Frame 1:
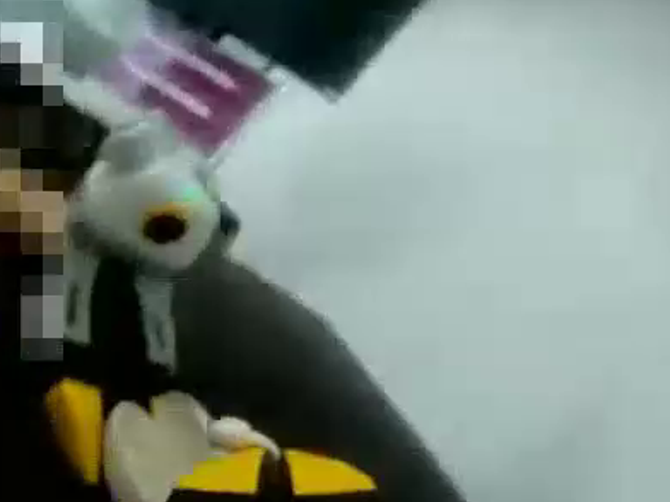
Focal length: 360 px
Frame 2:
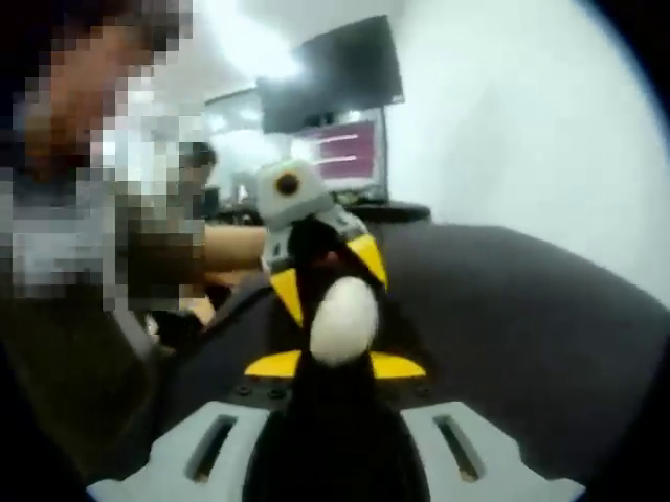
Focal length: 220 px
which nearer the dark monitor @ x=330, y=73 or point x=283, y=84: The dark monitor @ x=330, y=73.
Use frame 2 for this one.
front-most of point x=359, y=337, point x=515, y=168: Point x=359, y=337.
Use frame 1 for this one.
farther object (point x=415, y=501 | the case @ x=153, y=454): Point x=415, y=501.
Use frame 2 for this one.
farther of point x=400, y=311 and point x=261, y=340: Point x=400, y=311.
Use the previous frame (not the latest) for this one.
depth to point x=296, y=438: 29.9 centimeters.
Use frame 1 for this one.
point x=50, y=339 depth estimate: 12.3 centimeters.
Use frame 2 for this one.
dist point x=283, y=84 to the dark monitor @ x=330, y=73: 24.8 centimeters.
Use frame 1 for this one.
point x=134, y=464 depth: 11.1 centimeters.
